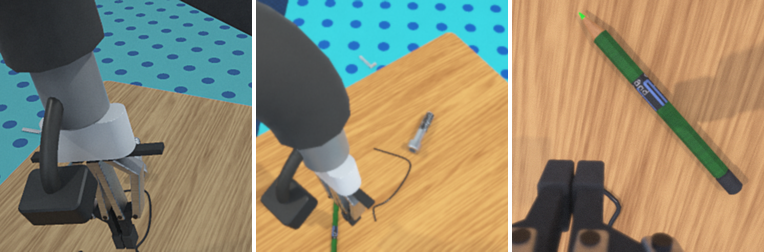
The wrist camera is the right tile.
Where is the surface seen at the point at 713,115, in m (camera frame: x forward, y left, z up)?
(0.162, -0.038, 0.005)

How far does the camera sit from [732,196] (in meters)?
0.172

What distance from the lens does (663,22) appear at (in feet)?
0.501

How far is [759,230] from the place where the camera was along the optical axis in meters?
0.175

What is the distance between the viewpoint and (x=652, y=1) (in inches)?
5.93

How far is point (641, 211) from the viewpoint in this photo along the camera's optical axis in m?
0.182

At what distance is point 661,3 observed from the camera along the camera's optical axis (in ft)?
0.494

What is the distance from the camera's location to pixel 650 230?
7.26 inches

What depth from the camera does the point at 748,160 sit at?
166mm

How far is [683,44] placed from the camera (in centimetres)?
15.4

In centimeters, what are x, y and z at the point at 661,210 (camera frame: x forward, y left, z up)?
(18.0, -1.3, -4.8)

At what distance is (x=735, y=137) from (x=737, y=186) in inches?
0.96

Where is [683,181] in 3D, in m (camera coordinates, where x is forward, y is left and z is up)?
(0.173, -0.025, -0.030)
